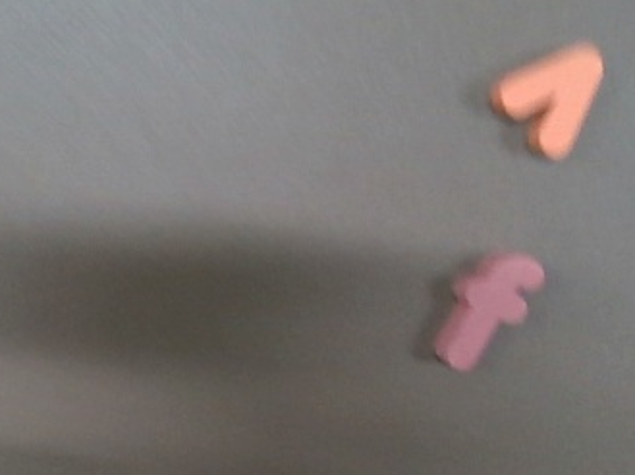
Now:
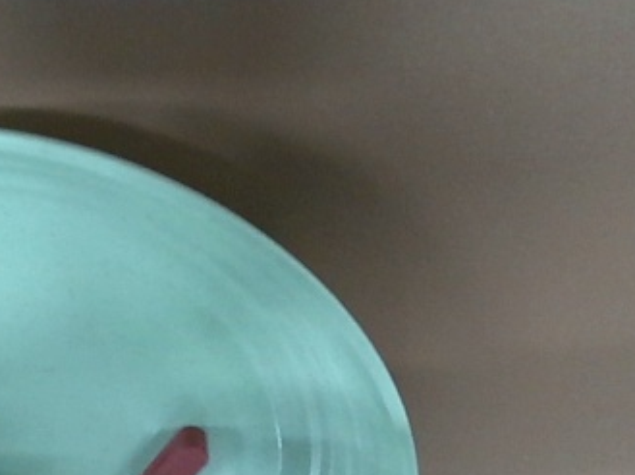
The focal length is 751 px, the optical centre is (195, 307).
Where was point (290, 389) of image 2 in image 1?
out of view
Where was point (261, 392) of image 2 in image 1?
out of view
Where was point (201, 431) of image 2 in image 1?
out of view
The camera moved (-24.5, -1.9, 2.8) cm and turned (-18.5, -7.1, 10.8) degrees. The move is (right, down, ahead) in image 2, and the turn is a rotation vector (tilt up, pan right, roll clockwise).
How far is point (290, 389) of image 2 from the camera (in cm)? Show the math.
Match in image 1: out of view, so can't triangulate
Depth by eye ≈ 17.3 cm
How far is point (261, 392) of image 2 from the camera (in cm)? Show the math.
Match in image 1: out of view, so can't triangulate
Depth by eye ≈ 17.7 cm
